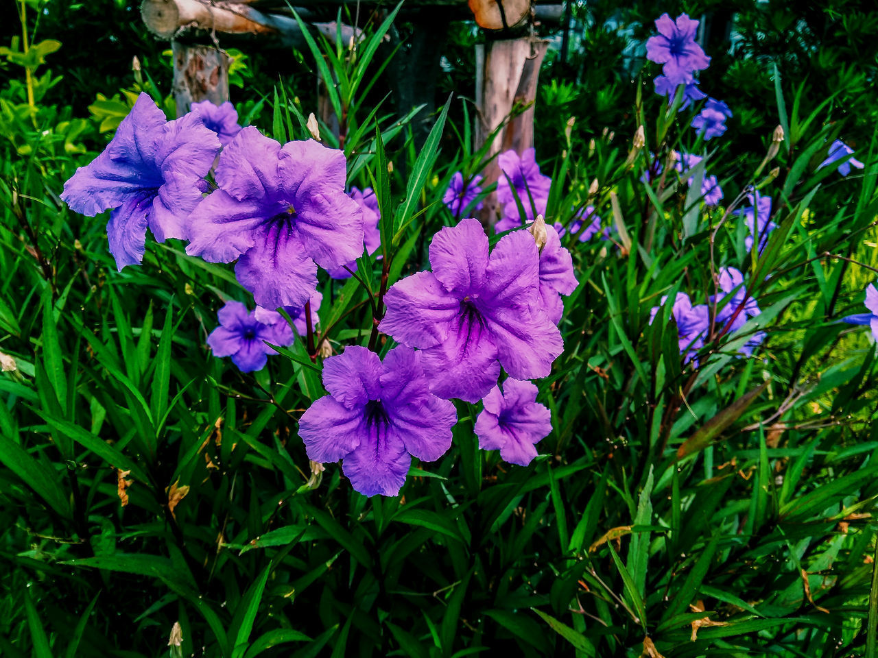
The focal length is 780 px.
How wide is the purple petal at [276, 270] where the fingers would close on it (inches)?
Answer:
~0.9 inches
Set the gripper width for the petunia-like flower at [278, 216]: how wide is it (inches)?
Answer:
~1.9 inches
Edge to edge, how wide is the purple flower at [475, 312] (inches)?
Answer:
~1.9 inches
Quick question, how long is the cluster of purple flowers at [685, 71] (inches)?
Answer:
~3.3 inches
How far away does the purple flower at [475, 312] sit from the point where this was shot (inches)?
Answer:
~9.2 inches
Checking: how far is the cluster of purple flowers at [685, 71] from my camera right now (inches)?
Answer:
~19.5 inches
